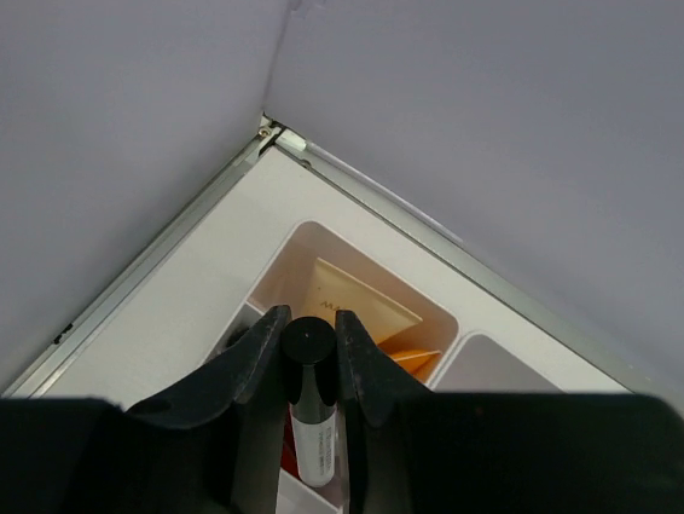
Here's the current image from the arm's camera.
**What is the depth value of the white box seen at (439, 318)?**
0.229 m

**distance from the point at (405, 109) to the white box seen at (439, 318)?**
0.188 m

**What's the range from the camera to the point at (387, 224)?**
0.423 m

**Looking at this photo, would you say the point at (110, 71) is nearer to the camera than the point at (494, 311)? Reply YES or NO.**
YES

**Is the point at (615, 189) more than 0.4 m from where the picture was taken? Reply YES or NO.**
NO

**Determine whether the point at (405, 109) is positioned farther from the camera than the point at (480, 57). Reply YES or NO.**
YES

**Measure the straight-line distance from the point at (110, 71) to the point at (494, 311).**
0.328 m

